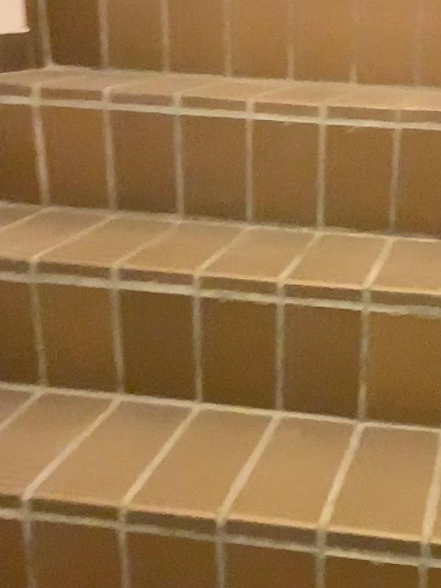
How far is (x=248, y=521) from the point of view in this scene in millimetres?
1179

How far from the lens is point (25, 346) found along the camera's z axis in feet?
4.90

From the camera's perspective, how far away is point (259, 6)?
1.85 metres

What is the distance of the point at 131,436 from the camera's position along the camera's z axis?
4.52 feet

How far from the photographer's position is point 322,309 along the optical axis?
1369 mm

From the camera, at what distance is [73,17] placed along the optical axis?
76.4 inches

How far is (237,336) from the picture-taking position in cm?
141

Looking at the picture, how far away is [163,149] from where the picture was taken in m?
1.67

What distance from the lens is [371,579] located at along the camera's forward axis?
115 centimetres
